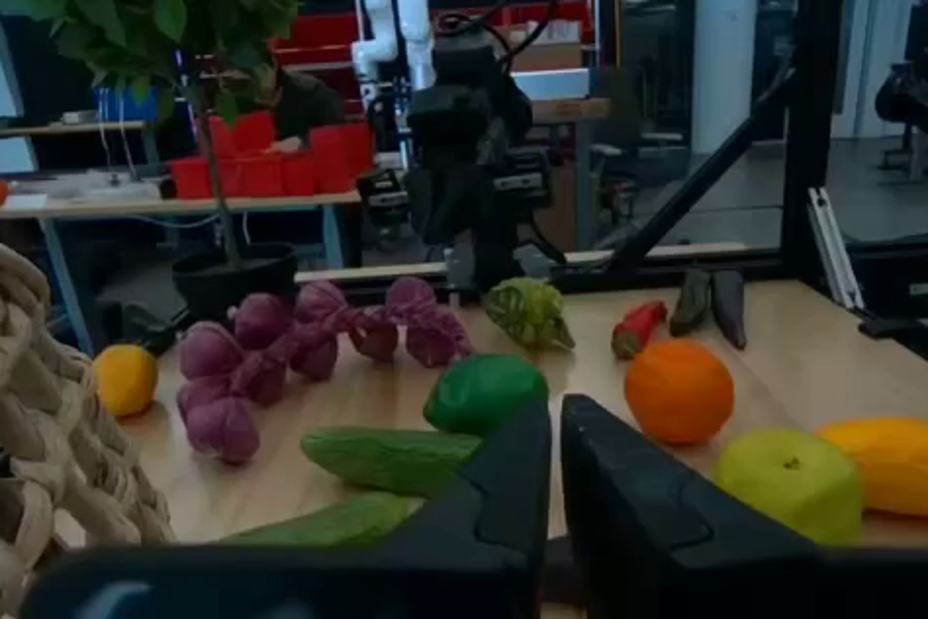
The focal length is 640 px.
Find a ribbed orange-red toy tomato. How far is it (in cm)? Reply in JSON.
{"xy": [678, 388], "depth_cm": 41.7}
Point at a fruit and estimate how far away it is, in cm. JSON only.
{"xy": [782, 469], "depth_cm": 30.9}
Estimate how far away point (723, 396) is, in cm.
42.4
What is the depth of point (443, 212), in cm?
55.8
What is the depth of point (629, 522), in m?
0.072
